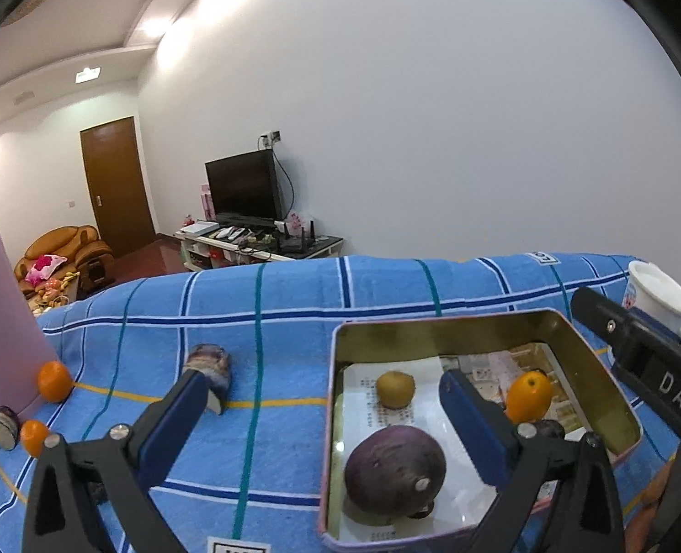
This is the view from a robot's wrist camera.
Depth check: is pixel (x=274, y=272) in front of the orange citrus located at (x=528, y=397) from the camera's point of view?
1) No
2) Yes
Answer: 1) No
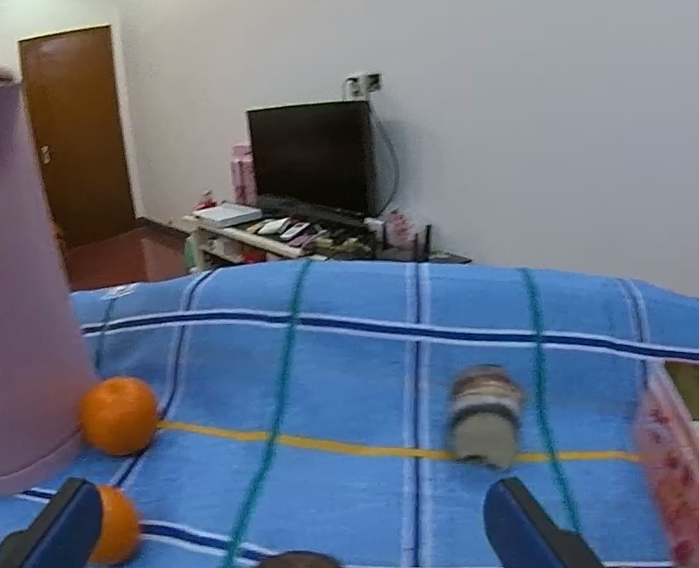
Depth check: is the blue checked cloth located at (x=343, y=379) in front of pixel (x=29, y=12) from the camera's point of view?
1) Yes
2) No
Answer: 1) Yes
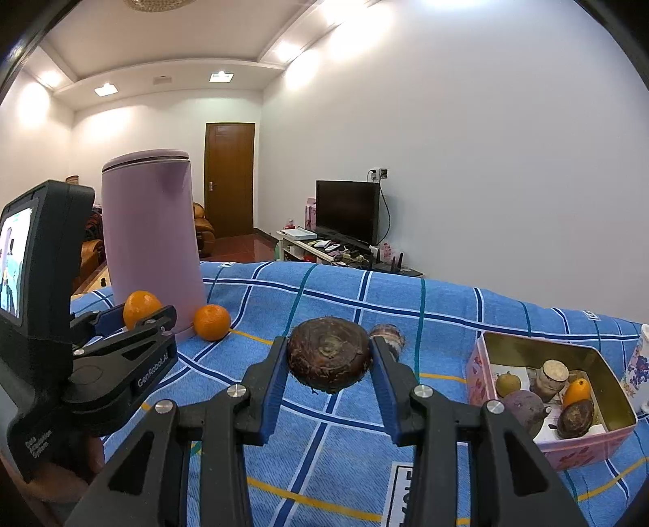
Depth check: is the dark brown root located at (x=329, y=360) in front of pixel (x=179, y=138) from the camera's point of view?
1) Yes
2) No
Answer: 1) Yes
